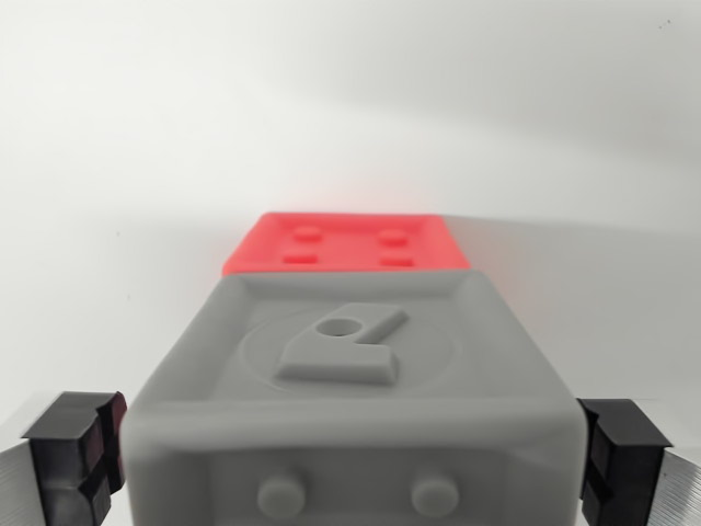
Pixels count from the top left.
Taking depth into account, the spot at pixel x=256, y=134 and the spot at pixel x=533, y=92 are 8 centimeters apart.
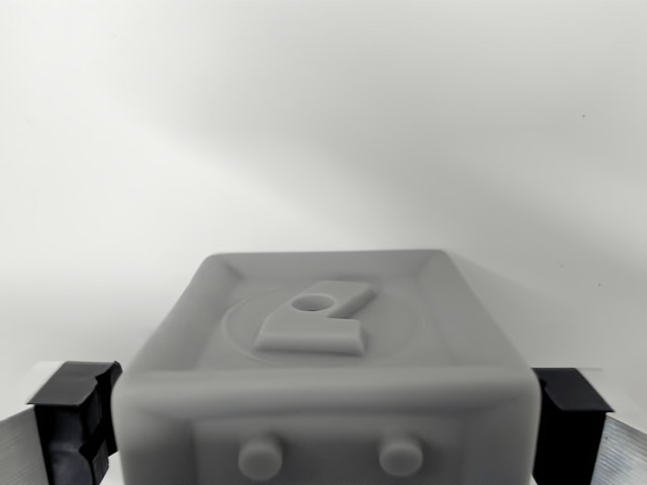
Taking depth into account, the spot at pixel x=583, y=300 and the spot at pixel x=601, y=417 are 4 centimeters apart.
